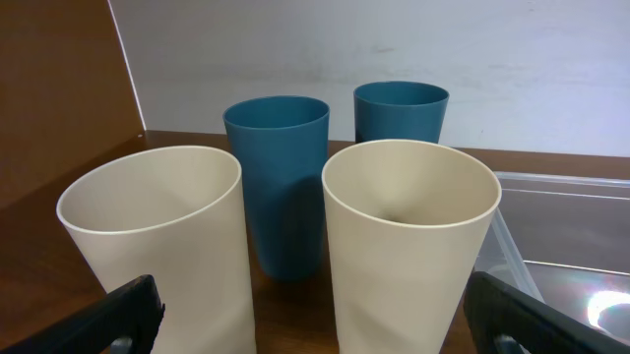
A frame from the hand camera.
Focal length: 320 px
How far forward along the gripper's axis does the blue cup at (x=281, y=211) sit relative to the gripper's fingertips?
163 mm
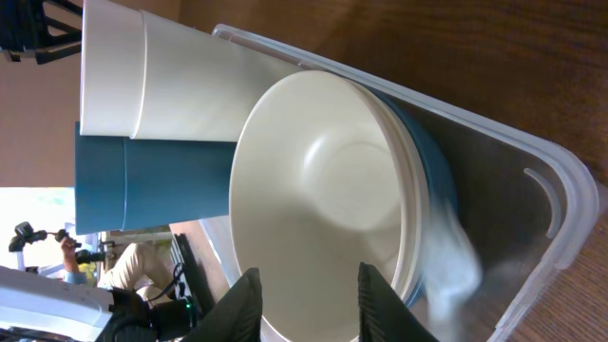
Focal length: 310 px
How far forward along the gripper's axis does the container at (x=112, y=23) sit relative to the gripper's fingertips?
127 mm
